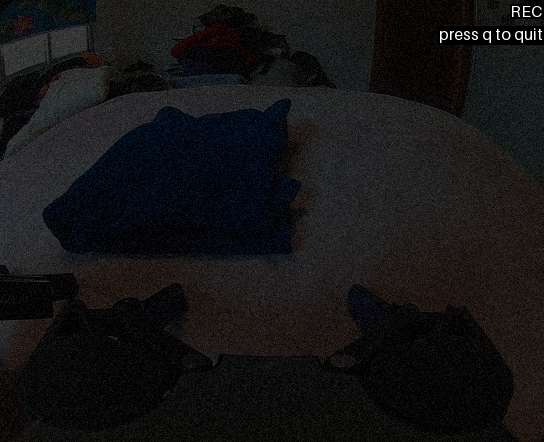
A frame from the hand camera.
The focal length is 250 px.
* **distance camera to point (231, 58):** 1.49 metres
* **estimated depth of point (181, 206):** 0.17 metres
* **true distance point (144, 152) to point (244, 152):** 0.10 metres
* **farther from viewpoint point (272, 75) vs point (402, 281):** point (272, 75)
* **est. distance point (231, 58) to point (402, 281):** 1.86 metres
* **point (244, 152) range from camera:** 0.22 metres
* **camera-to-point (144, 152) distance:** 0.22 metres
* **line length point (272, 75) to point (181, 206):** 1.93 metres
